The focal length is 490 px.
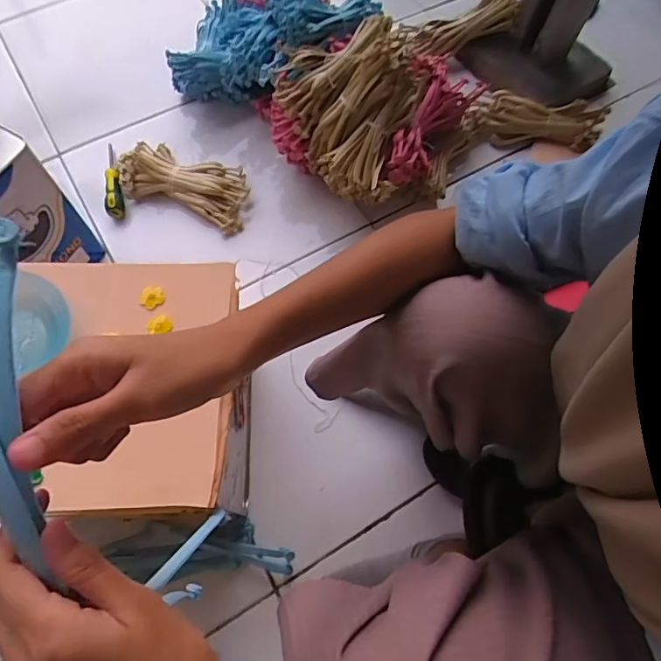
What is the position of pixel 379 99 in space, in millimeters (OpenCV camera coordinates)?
(69, -327, 695)

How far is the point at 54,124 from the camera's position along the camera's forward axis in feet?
4.874

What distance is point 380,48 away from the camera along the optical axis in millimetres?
666

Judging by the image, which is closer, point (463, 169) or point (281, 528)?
point (281, 528)

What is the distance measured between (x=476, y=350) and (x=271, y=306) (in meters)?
0.133

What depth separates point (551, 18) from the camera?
79.7 cm

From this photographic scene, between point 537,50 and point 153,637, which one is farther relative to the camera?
point 537,50

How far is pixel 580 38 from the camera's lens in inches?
33.77

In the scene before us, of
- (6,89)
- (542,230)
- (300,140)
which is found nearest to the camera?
(542,230)

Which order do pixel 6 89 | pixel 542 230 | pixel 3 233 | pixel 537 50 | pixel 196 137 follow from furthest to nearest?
pixel 6 89 → pixel 196 137 → pixel 537 50 → pixel 542 230 → pixel 3 233

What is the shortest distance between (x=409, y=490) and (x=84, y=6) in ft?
3.975

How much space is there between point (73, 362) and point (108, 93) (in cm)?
145.5

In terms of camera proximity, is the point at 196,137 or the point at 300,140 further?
the point at 196,137

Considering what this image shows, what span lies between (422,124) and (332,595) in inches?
25.49

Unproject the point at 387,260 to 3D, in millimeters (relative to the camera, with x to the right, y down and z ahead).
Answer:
(38, -46, 324)

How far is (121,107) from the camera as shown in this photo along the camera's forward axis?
4.839 feet

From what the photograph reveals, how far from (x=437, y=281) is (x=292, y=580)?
45.3cm

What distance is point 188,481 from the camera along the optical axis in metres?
0.421

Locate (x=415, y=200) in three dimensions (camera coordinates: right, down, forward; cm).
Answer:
(14.1, -21.5, 81.5)

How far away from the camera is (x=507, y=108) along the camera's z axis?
840 millimetres

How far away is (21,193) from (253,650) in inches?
24.19

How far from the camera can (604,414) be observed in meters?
0.229

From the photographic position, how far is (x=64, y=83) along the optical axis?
1.333 meters
